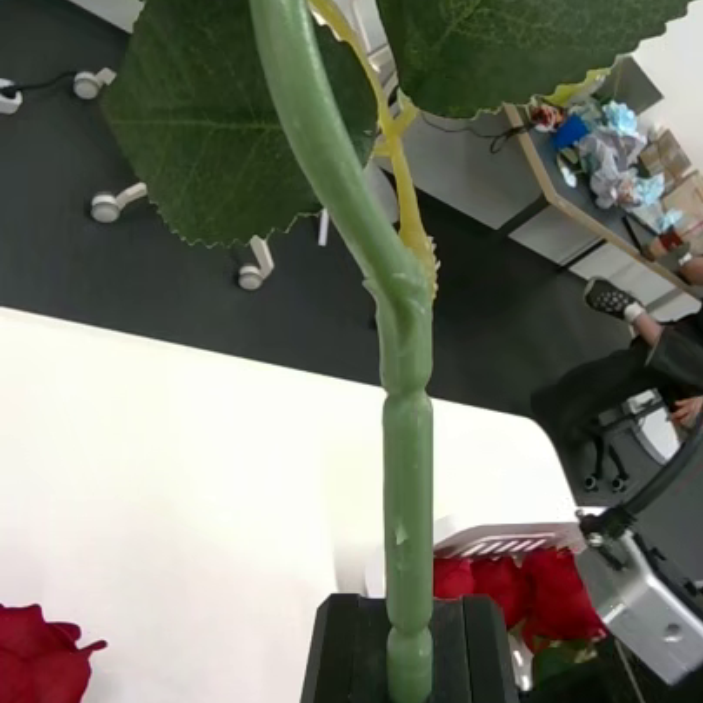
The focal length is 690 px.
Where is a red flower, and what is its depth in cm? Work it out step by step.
Pixel: (561, 604)
Endpoints: (549, 549), (566, 640)
Apparent span = sqrt((566 - 549)^2 + (640 - 549)^2) = 93 px
True span: about 8.3 cm
Depth = focal length * true span / apparent span = 690 * 8.3 / 93 = 61.6 cm
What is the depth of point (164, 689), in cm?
42.5
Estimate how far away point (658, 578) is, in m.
0.238
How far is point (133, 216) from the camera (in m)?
1.669
